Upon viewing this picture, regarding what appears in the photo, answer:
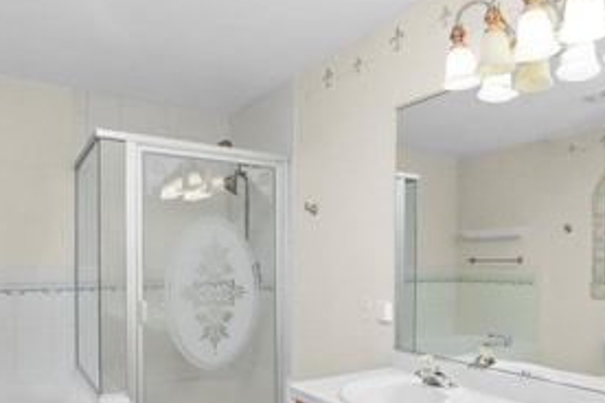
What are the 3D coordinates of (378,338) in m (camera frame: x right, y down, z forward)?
(0.37, 0.65, 2.35)

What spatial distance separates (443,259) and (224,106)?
2.30 metres

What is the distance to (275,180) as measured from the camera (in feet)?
10.4

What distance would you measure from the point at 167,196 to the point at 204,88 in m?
0.90

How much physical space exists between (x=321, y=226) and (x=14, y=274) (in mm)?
1877

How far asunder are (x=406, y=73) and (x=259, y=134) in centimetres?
150

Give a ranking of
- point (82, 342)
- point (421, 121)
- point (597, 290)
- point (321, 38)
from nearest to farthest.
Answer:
point (597, 290) < point (421, 121) < point (321, 38) < point (82, 342)

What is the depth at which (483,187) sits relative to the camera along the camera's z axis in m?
1.88

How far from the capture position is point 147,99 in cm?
375

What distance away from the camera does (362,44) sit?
2.59 meters

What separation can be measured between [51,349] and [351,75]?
2446 millimetres

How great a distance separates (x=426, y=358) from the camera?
6.35ft

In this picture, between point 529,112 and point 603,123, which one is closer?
point 603,123

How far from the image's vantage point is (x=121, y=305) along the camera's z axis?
9.05 feet

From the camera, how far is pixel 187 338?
9.33 feet

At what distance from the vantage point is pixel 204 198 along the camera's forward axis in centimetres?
300

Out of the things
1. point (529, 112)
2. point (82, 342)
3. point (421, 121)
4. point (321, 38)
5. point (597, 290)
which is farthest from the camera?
point (82, 342)

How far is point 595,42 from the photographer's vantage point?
1508mm

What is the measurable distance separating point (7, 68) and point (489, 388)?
10.2ft

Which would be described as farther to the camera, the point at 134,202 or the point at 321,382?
the point at 134,202

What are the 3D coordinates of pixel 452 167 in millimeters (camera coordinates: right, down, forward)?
(613, -125, 2017)

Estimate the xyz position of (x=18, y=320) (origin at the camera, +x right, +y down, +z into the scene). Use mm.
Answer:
(-1642, 742, 3295)

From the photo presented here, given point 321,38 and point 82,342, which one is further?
point 82,342
